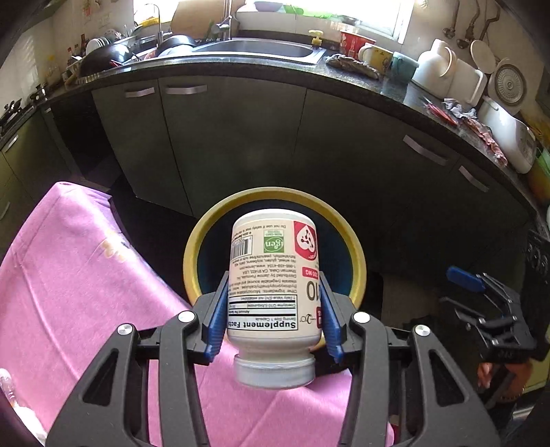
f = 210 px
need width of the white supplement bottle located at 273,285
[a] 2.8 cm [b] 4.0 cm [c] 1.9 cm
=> b
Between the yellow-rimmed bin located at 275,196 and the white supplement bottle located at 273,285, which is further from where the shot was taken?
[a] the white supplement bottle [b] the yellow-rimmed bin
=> b
